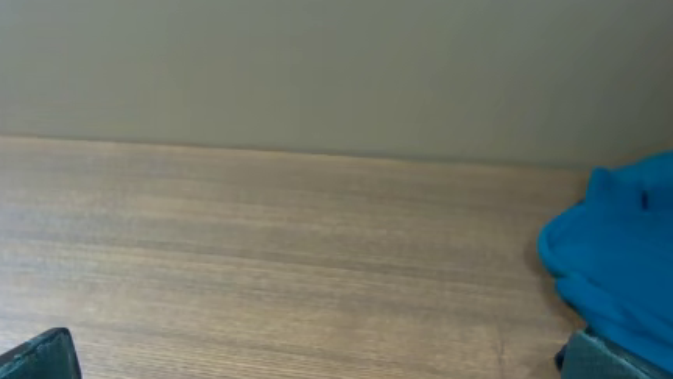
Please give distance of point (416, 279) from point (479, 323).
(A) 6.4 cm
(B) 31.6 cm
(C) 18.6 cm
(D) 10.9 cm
A
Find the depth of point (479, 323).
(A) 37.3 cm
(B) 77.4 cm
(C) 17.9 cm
A
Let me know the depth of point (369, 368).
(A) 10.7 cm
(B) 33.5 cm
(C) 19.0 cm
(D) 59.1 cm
B
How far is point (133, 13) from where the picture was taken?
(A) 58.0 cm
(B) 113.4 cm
A
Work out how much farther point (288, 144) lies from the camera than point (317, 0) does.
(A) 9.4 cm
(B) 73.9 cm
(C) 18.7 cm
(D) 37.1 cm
A
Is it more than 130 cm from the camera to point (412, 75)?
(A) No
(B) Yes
A
